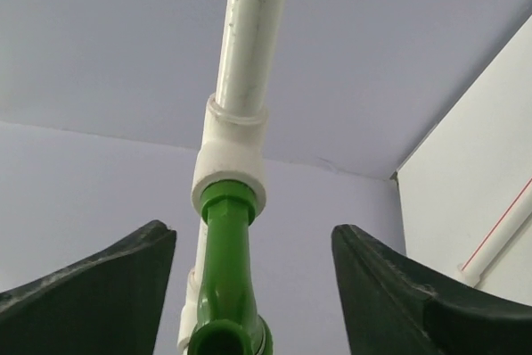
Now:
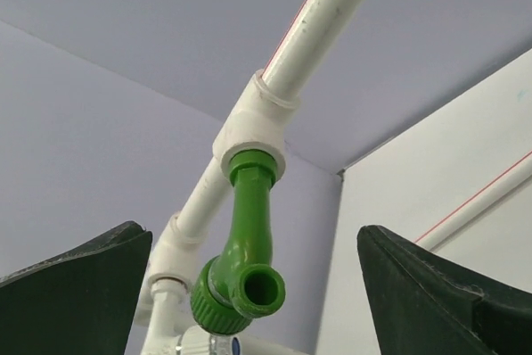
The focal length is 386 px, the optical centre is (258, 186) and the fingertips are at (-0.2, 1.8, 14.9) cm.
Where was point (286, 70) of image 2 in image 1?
[233, 82]
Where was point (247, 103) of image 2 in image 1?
[208, 133]
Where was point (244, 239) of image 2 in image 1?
[213, 289]
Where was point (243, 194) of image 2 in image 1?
[213, 234]
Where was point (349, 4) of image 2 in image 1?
out of view
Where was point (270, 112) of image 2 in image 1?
[234, 135]
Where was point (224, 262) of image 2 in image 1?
[200, 322]
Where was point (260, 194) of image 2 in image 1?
[234, 231]
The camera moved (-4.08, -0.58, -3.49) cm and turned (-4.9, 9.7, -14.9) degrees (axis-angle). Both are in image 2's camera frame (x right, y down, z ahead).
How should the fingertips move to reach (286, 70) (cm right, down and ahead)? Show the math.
Same point in image 1: (233, 82)
Lens distortion: small
Without the rotation = (233, 82) rotated by (4.9, -9.7, 14.9) degrees = (199, 32)
Disparity in x = 199 - 286 = -87 px
Pixels from centre = 199 - 258 = -59 px
Depth = (focal length × move right - pixels from centre × move ahead) / disparity = (386 × (-4.08) - (-59) × (-3.49)) / (-87) = (-1574.88 - 205.91) / (-87) = -1780.79 / (-87) = 20.5 cm
Right of the camera = (x - centre x) × depth / focal length = (286 - 258) × 20.5 / 386 = 1.5 cm
Down from the camera = (y - centre y) × depth / focal length = (70 - 186) × 20.5 / 386 = -6.2 cm
Offset = (right, down, depth) - fingertips = (1.5, -6.2, 20.5) - (-0.2, 1.8, 14.9) = (1.7, -8.0, 5.6) cm
Would the fingertips close on that exact spot? no
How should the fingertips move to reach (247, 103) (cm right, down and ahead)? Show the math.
Same point in image 1: (208, 133)
Lens distortion: small
Without the rotation = (208, 133) rotated by (4.9, -9.7, 14.9) degrees = (159, 76)
Disparity in x = 159 - 247 = -88 px
Pixels from centre = 159 - 258 = -99 px
Depth = (focal length × move right - pixels from centre × move ahead) / disparity = (386 × (-4.08) - (-99) × (-3.49)) / (-88) = (-1574.88 - 345.51) / (-88) = -1920.39 / (-88) = 21.8 cm
Right of the camera = (x - centre x) × depth / focal length = (247 - 258) × 21.8 / 386 = -0.6 cm
Down from the camera = (y - centre y) × depth / focal length = (103 - 186) × 21.8 / 386 = -4.7 cm
Offset = (right, down, depth) - fingertips = (-0.6, -4.7, 21.8) - (-0.2, 1.8, 14.9) = (-0.4, -6.5, 6.9) cm
Would the fingertips close on that exact spot? no
